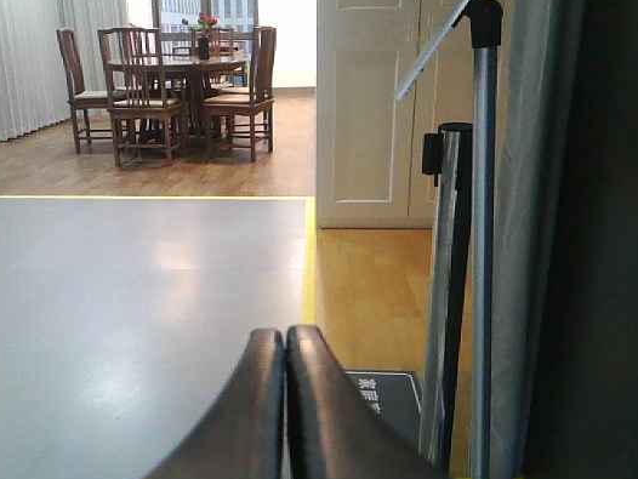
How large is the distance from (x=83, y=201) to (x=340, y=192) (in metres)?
1.686

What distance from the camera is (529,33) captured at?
3.661ft

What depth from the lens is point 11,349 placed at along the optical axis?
1.814 meters

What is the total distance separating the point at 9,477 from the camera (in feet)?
4.333

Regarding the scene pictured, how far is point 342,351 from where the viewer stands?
80.83 inches

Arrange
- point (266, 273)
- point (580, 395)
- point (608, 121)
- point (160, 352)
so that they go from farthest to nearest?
point (266, 273) > point (160, 352) > point (580, 395) > point (608, 121)

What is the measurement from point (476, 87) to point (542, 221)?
56.4 cm

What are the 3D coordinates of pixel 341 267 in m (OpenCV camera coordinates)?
(0.102, 0.128, 2.761)

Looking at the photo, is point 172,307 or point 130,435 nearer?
point 130,435

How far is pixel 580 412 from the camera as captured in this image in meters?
1.120

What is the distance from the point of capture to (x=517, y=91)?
3.806 feet

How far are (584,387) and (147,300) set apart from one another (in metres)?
1.754

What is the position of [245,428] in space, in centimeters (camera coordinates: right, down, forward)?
(-1.0, 2.5, 8.1)

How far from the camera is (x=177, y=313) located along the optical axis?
7.603 feet

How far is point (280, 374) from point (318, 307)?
2.285 metres

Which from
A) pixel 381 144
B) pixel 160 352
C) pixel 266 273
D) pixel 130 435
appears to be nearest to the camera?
pixel 130 435

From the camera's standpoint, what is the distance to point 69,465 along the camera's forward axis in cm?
135.6

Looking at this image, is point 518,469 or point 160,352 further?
point 160,352

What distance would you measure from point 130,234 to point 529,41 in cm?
250.8

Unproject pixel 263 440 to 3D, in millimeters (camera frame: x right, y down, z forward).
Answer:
(-7, 26, 78)

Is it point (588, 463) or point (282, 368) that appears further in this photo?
point (588, 463)

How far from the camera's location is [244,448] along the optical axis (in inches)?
2.99

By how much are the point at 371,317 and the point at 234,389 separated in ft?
7.300
